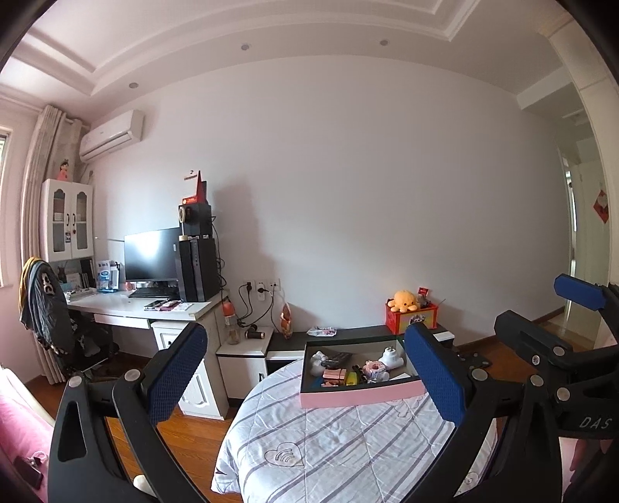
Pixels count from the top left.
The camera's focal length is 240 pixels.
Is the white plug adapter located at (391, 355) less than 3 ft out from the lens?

yes

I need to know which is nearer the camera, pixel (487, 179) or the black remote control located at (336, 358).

The black remote control located at (336, 358), it seems.

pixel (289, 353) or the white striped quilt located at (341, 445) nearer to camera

The nearer one is the white striped quilt located at (341, 445).

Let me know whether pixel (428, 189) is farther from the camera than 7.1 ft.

no

